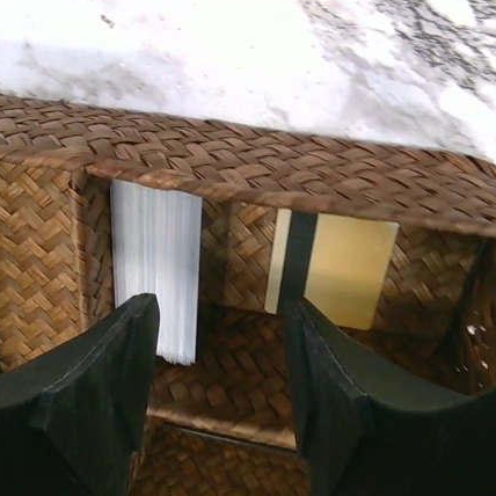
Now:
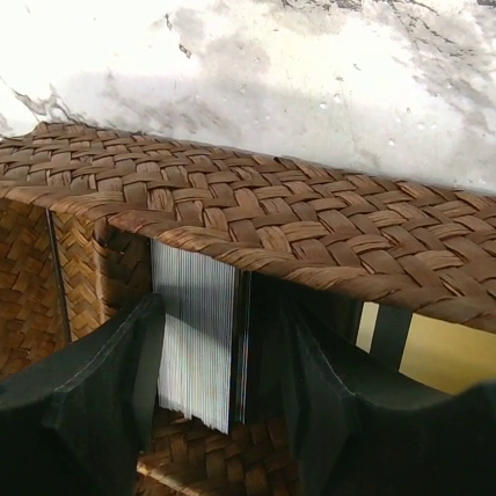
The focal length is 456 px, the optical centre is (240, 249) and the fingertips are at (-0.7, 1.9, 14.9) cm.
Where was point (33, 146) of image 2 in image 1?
out of view
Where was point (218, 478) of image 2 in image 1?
[184, 399]
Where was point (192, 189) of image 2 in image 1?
[150, 143]
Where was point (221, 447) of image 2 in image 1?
[180, 376]
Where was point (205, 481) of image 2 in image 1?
[174, 403]
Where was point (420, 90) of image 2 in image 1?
[317, 57]
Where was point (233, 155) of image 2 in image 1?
[168, 119]
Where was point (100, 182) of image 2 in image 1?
[63, 140]
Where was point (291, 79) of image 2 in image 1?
[210, 47]
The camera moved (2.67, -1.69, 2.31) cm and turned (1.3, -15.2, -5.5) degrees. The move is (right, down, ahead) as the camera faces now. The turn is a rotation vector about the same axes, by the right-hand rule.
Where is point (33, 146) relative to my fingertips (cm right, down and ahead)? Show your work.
In image 1: out of view, so can't triangulate
Depth by eye ≈ 18.0 cm
Right of the camera = (x - centre x) × depth / focal length = (33 - 240) × 18.0 / 456 = -8.2 cm
Down from the camera = (y - centre y) × depth / focal length = (146 - 249) × 18.0 / 456 = -4.1 cm
From the fingertips = (right, down, depth) - fingertips = (-8.2, -4.1, 18.0) - (-0.7, 1.9, 14.9) = (-7.5, -6.0, 3.1) cm
Between the fingers? no
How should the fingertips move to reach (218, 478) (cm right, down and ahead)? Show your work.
In image 1: (184, 399)
Lens distortion: small
Without the rotation = (184, 399) rotated by (-1.3, 15.2, 5.5) degrees = (291, 410)
Disparity in x = 291 - 218 = 73 px
Pixels from centre = 291 - 240 = 51 px
Depth = (focal length × move right - pixels from centre × move ahead) / disparity = (456 × 2.67 - 51 × 2.31) / 73 = (1217.52 - 117.81) / 73 = 1099.71 / 73 = 15.1 cm
Right of the camera = (x - centre x) × depth / focal length = (218 - 240) × 15.1 / 456 = -0.7 cm
Down from the camera = (y - centre y) × depth / focal length = (478 - 249) × 15.1 / 456 = 7.6 cm
From the fingertips = (right, down, depth) - fingertips = (-0.7, 7.6, 15.1) - (-0.7, 1.9, 14.9) = (0.0, 5.7, 0.2) cm
Between the fingers? no
